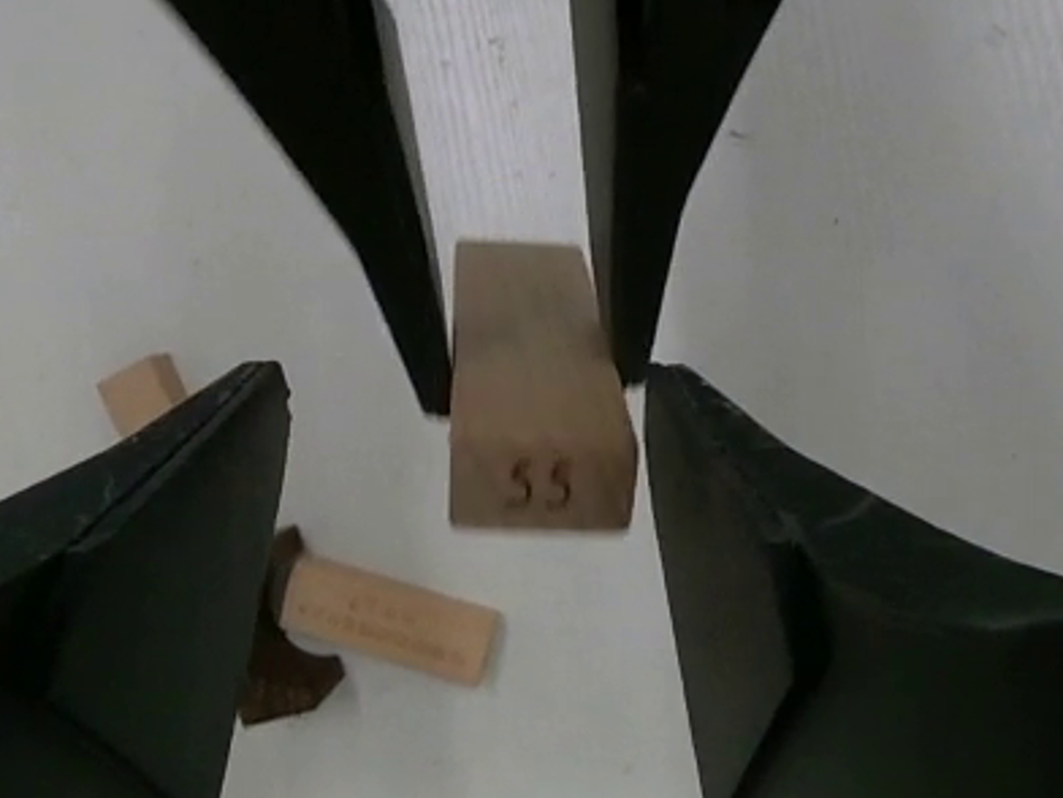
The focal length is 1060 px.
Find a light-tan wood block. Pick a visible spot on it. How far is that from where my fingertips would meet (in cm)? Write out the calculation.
Where the fingertips would meet: at (456, 389), depth ≈ 14.9 cm
Light-tan wood block: at (540, 435), depth ≈ 14.7 cm
Forward = object depth - fingertip depth = 14.7 - 14.9 = -0.2 cm
Right of the fingertips ≈ 1.2 cm
Down from the fingertips ≈ 0.6 cm
Distance = √(forward² + right² + down²) = √((-0.2)² + 1.2² + 0.6²) = 1.4 cm
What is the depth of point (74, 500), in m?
0.10
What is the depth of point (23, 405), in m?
0.41
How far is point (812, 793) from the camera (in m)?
0.07
